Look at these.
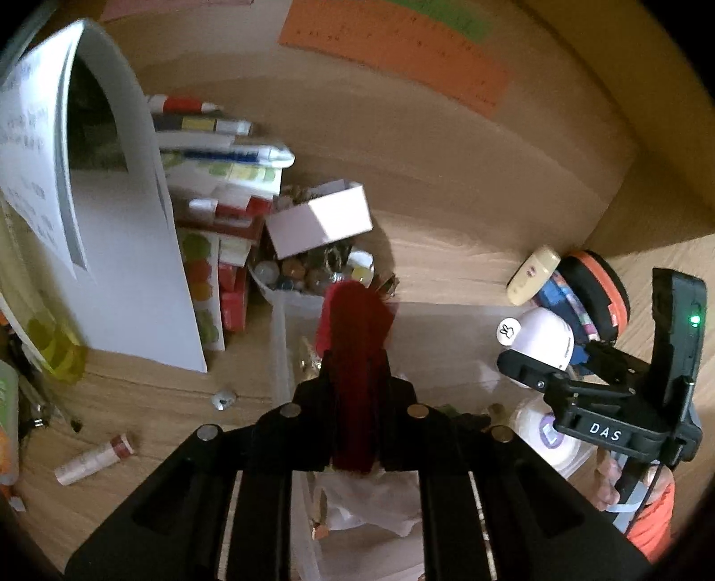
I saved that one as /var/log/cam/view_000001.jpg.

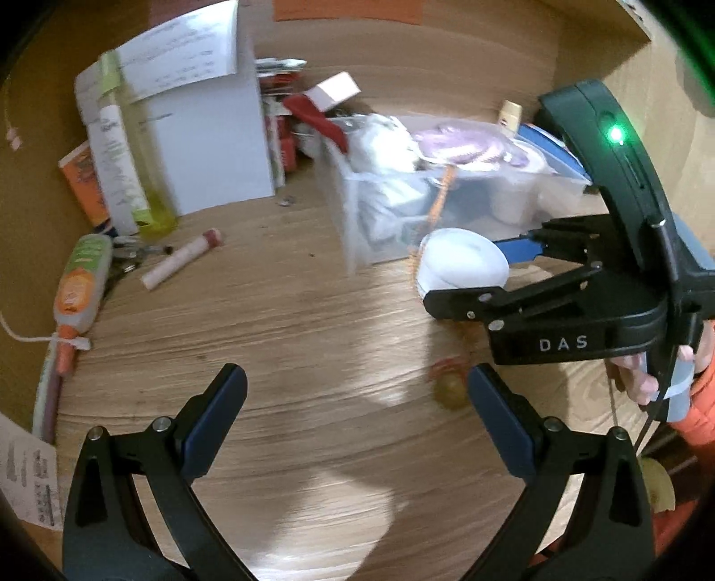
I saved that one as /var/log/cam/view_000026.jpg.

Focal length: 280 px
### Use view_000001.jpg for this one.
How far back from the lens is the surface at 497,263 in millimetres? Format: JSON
{"estimate_mm": 365}

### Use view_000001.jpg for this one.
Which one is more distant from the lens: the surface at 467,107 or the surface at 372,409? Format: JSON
{"estimate": "surface at 467,107"}

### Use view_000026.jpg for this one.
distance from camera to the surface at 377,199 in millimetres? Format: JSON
{"estimate_mm": 157}

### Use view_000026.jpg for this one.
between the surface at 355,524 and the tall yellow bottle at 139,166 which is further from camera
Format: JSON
{"estimate": "tall yellow bottle at 139,166"}

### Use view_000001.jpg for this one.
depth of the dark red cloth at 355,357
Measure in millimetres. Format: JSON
{"estimate_mm": 110}

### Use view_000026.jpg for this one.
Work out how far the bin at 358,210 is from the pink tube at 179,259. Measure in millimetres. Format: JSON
{"estimate_mm": 160}

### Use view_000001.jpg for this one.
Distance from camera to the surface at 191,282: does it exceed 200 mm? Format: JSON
{"estimate": false}

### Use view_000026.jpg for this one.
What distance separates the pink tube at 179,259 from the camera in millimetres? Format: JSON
{"estimate_mm": 200}

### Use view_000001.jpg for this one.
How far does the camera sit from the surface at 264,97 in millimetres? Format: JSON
{"estimate_mm": 168}

